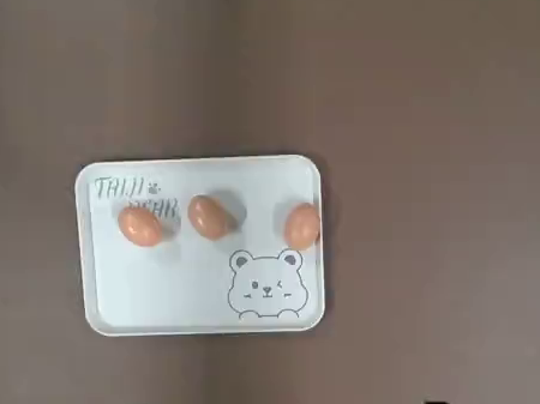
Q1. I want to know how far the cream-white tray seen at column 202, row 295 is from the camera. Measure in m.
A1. I'd say 0.599 meters.

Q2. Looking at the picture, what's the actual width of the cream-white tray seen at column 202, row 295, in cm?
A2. About 31.2 centimeters.

